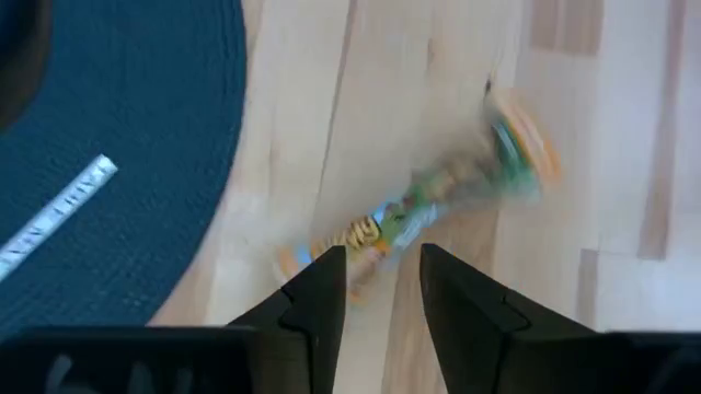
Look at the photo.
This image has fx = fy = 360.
the surface at (464, 314)/the surface at (566, 25) closer to camera = the surface at (464, 314)
lens-to-surface at (624, 42) distance = 18.6 cm
the surface at (562, 369) z-depth = 4.5 cm
3D distance between the surface at (464, 314) and the surface at (633, 22) = 20.8 cm
sensor-to-surface at (681, 131) distance = 18.3 cm
the surface at (633, 22) distance to camera = 18.8 cm
real distance the surface at (674, 44) to the surface at (562, 369) = 22.8 cm
